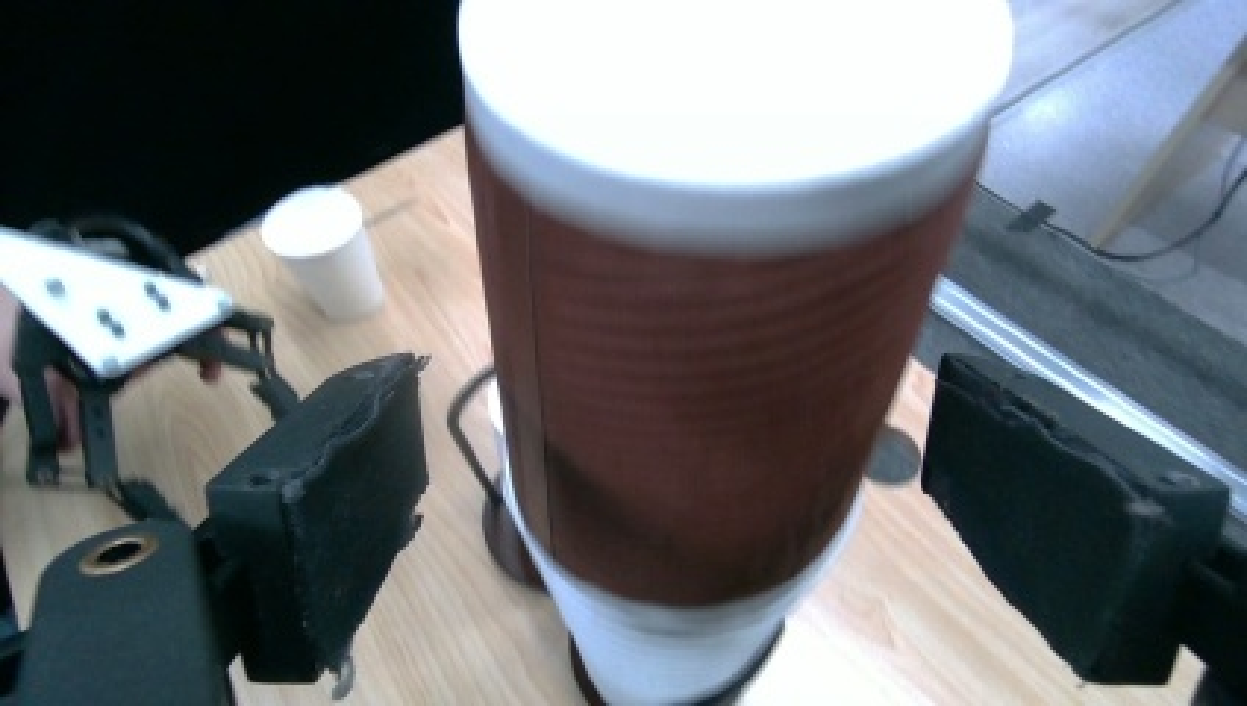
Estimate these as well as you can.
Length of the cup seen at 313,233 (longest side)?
about 10.8 cm

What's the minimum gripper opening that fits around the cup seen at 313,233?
about 6.1 cm

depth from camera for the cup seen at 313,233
about 51.1 cm

